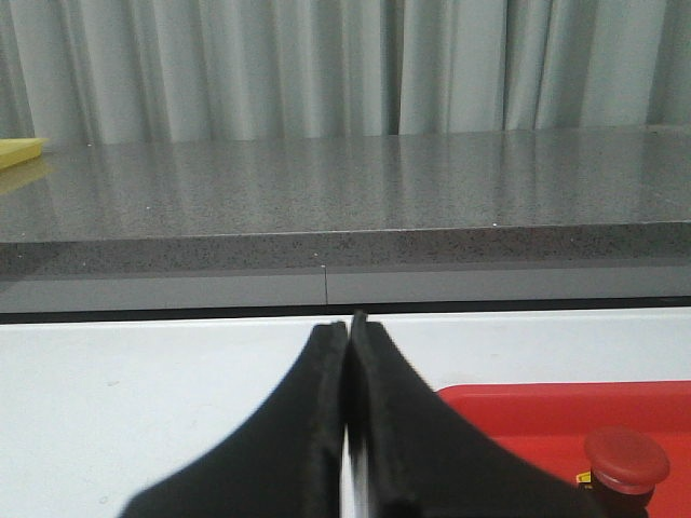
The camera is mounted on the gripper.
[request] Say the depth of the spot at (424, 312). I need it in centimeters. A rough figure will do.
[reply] About 58 centimeters
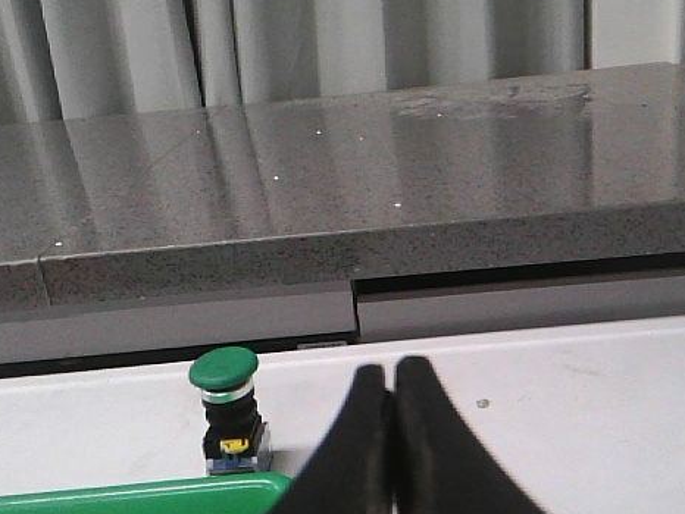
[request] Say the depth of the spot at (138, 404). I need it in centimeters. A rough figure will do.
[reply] About 54 centimeters
